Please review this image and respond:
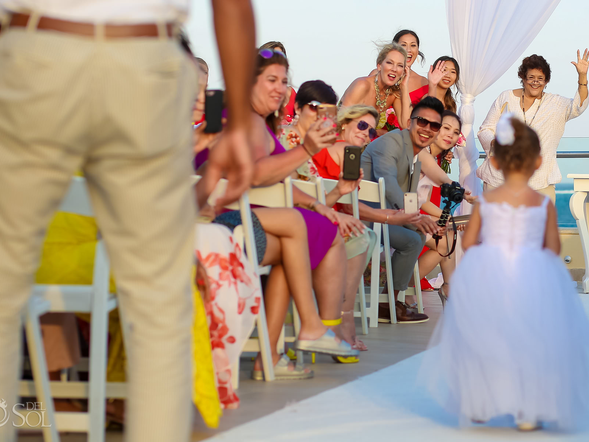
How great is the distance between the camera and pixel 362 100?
9.66 metres

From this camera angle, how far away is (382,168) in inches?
322

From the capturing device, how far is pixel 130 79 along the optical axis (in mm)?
1580

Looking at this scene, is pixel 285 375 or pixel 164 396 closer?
pixel 164 396

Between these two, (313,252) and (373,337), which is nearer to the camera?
(313,252)

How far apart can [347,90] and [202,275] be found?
5880mm

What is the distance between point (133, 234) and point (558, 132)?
9582 millimetres

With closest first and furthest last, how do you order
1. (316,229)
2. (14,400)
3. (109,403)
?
(14,400), (109,403), (316,229)

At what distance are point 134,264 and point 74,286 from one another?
175 cm

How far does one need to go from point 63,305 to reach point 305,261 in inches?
74.3

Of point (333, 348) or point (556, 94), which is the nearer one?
point (333, 348)

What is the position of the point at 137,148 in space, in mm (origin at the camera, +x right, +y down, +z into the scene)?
(-171, -78, 1626)

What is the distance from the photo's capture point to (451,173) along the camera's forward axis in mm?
11924

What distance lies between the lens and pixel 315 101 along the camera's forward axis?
263 inches

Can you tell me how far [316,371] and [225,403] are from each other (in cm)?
132

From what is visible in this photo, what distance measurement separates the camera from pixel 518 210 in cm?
392

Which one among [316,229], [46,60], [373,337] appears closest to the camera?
[46,60]

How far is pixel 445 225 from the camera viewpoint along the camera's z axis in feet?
25.3

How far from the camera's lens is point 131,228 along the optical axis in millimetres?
1683

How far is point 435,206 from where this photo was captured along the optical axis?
9.26 metres

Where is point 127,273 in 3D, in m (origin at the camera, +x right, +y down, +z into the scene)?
(-0.19, 0.06, 1.71)

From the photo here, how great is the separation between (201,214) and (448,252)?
16.5ft

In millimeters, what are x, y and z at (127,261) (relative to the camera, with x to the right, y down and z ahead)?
(-191, 46, 1707)
